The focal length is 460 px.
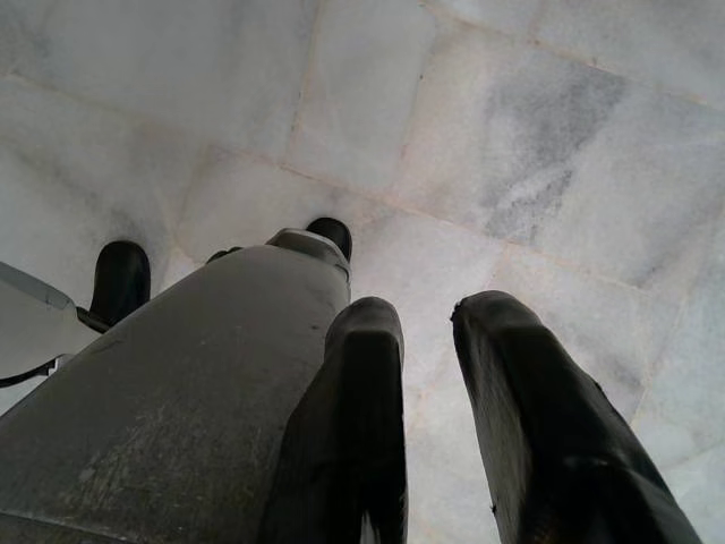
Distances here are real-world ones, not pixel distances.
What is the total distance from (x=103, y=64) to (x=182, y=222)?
0.723ft

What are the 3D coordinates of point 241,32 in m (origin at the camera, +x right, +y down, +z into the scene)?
(-0.153, -0.295, 0.577)

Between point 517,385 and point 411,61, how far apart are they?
58.8 cm

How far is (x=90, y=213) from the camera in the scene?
0.622 metres

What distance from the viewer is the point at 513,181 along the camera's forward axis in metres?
0.615

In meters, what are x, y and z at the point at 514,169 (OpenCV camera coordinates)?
(0.203, -0.129, 0.612)

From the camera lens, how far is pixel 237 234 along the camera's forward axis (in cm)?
62.7

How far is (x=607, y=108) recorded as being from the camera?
0.591 metres

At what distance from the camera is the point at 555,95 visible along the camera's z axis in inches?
23.08

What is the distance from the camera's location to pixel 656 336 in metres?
0.645

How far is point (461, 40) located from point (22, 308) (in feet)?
1.814

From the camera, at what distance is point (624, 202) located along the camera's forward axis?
24.32 inches

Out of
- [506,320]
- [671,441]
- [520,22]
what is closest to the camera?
[506,320]

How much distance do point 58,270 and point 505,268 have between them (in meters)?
0.619

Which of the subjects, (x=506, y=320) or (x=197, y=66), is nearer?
(x=506, y=320)

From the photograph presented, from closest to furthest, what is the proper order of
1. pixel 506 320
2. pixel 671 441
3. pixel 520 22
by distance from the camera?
1. pixel 506 320
2. pixel 520 22
3. pixel 671 441

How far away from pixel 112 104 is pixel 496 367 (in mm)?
667

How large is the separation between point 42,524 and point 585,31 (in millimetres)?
695

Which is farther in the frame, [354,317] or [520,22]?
[520,22]

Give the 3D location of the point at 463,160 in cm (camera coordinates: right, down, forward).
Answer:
(13.4, -14.0, 61.0)

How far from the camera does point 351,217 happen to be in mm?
624

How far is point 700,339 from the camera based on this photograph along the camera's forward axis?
64.5 cm
